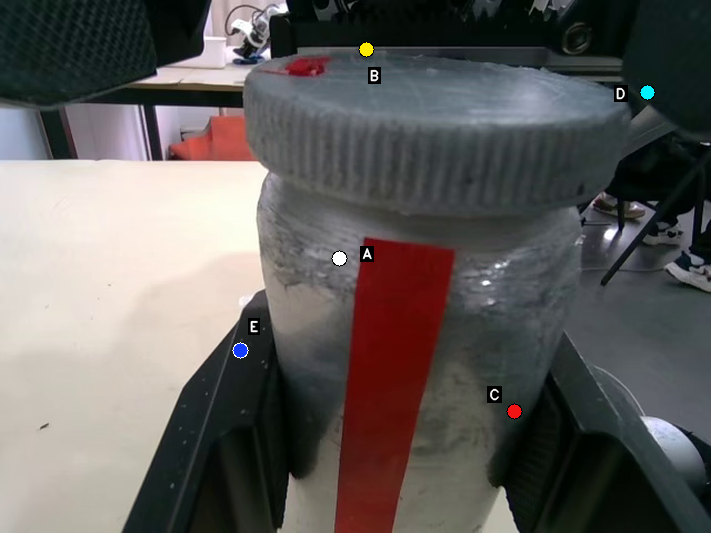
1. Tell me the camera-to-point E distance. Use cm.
6.7
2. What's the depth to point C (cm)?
6.2
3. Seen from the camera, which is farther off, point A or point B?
point B
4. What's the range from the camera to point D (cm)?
6.3
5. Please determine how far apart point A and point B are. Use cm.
4.6
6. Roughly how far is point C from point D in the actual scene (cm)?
5.0
